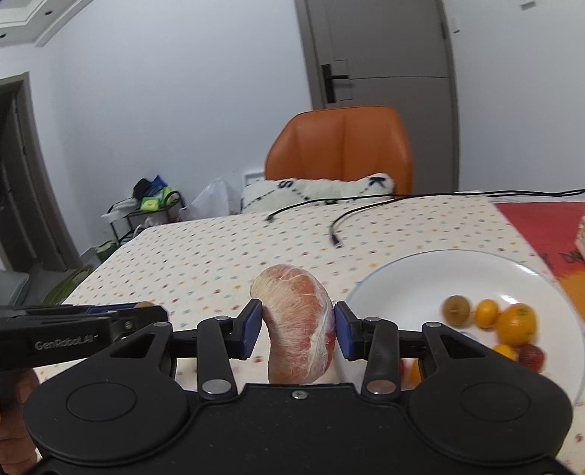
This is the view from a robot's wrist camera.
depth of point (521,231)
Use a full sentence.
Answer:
The distance between the lens and point (521,231) is 12.3 in.
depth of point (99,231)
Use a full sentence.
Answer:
The distance between the lens and point (99,231) is 87.9 in.
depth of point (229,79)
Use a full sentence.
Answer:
The distance between the lens and point (229,79) is 59.2 in.
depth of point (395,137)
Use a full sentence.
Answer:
The distance between the lens and point (395,137) is 27.5 in.
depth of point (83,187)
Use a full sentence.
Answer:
The distance between the lens and point (83,187) is 79.9 in.
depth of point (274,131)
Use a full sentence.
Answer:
The distance between the lens and point (274,131) is 64.0 in.
